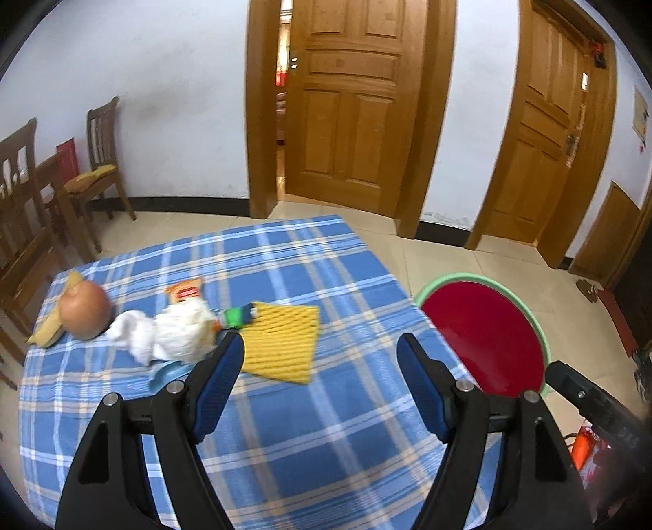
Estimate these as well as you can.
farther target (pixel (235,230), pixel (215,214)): pixel (215,214)
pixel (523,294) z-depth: 111 cm
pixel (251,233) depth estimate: 38 cm
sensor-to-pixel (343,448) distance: 16 cm
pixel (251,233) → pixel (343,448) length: 32 cm
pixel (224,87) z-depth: 96 cm
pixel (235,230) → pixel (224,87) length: 110 cm
